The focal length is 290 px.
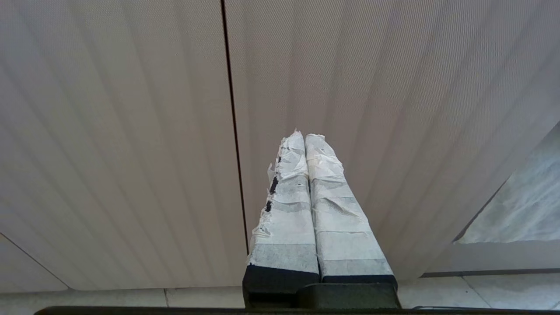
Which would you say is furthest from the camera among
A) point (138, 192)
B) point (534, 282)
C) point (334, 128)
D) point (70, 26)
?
point (534, 282)

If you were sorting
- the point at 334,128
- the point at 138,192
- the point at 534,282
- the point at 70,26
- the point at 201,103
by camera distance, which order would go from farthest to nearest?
the point at 534,282 > the point at 138,192 > the point at 334,128 > the point at 201,103 > the point at 70,26

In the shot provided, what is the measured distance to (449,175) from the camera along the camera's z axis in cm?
41.6

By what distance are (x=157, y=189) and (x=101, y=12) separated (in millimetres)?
221

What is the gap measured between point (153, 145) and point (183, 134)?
40 millimetres

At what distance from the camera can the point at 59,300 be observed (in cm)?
65.8

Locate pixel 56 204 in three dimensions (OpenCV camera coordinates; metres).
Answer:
(-0.313, 0.060, 0.388)

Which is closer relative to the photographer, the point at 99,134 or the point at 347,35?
the point at 347,35

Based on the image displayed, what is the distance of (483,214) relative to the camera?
0.52 m

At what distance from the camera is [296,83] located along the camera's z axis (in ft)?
0.94

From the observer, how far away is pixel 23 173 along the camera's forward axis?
13.44 inches

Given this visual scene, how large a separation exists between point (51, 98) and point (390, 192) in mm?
435

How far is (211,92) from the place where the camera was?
0.28 m

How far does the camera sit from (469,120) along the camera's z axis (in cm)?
34.3

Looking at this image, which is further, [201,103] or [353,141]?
[353,141]

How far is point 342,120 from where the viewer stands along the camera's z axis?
0.33m

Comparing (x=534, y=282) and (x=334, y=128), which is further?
(x=534, y=282)

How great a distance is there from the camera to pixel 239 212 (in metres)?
0.43

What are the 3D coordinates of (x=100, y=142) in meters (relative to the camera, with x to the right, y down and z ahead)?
(-0.203, -0.022, 0.316)

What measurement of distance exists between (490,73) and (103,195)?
48.9 centimetres

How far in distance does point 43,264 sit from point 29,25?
486 millimetres

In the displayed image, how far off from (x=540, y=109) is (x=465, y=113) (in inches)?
3.78

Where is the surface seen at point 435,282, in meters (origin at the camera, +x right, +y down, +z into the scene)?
(0.401, 0.314, 0.731)
